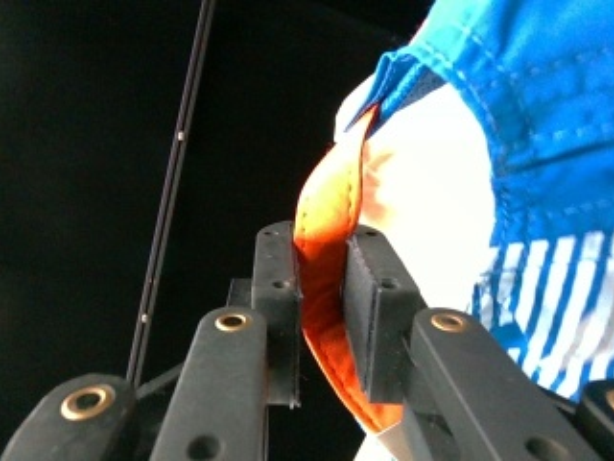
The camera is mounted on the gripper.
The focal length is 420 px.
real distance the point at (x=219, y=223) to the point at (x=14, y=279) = 58.1 cm
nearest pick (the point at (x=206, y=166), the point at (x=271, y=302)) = The point at (x=271, y=302)
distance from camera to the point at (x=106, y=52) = 112.6 cm
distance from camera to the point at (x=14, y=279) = 108.1 cm
